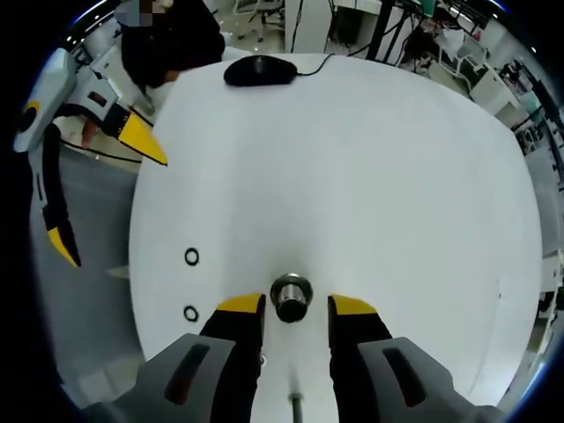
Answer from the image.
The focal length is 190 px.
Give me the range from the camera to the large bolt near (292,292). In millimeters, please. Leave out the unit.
113

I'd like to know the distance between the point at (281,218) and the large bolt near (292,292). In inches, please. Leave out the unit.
3.2

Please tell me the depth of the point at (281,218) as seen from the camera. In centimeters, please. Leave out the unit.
18.1

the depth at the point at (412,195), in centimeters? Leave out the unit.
18.5

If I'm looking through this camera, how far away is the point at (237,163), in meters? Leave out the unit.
0.195

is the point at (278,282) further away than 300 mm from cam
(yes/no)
No

